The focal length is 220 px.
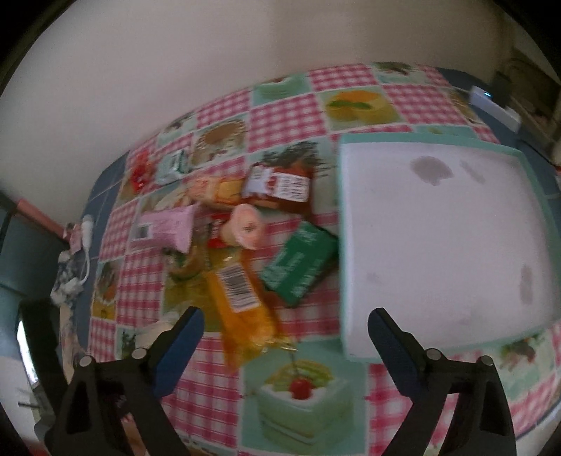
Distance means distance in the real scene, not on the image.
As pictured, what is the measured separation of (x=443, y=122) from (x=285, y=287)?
32.7 centimetres

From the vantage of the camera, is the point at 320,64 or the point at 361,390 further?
the point at 320,64

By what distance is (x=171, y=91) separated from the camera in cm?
36.8

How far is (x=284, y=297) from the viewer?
17.5 centimetres

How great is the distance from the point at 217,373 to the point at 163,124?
59.5cm

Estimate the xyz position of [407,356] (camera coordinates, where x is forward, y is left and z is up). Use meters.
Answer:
(0.066, -0.048, -0.042)

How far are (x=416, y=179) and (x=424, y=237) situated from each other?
0.230ft

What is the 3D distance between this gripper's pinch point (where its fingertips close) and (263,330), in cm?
4.7

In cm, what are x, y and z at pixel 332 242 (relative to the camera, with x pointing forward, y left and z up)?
(18.1, -4.1, 0.3)

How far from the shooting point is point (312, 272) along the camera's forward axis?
177 millimetres

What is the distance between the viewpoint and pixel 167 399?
0.595ft

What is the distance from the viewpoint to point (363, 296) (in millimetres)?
175

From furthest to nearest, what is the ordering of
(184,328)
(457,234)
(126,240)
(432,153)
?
1. (126,240)
2. (432,153)
3. (457,234)
4. (184,328)

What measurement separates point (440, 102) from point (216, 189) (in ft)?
1.268

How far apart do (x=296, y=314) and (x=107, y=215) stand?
50.0 cm

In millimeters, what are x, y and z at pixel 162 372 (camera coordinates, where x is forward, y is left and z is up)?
(63, 47, -48)

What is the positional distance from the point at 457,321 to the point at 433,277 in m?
0.049

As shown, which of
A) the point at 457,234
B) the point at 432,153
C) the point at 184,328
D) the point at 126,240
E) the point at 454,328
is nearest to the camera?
the point at 184,328

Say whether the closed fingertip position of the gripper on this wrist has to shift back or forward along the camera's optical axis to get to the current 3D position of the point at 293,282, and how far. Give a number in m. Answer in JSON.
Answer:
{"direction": "forward", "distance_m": 0.048}

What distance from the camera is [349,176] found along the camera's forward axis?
223 millimetres

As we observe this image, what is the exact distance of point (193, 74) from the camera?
339 millimetres

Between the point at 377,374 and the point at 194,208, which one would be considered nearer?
the point at 377,374

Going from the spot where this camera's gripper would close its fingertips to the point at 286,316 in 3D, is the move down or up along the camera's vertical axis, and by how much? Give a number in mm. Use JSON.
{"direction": "down", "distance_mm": 28}

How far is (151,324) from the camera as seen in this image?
0.770 feet

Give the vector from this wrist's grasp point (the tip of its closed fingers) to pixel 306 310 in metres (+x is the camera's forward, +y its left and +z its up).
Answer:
(0.060, -0.019, -0.021)

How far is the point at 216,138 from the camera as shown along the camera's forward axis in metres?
0.336
